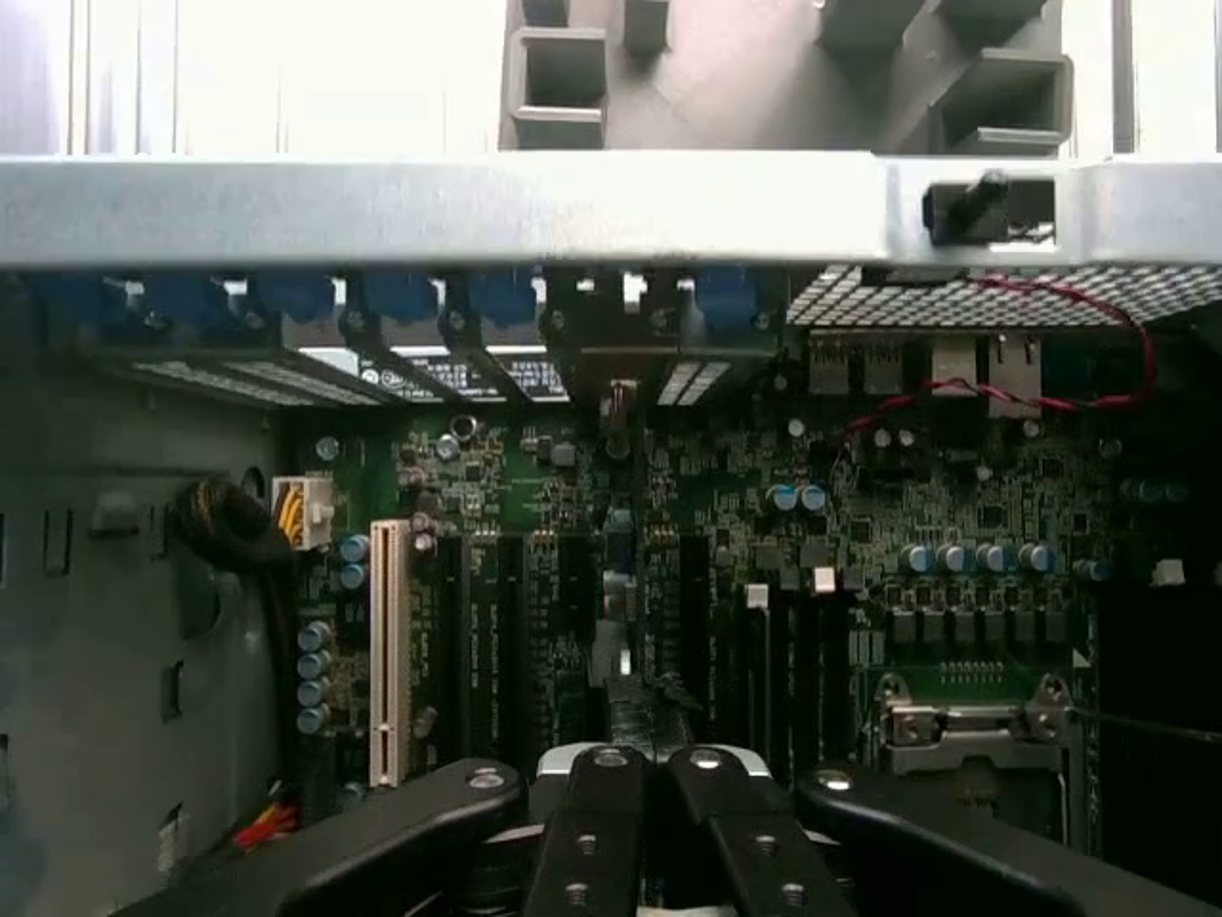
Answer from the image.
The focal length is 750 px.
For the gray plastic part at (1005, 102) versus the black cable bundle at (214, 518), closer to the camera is the black cable bundle.
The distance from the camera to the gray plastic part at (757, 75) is 27.9 cm.
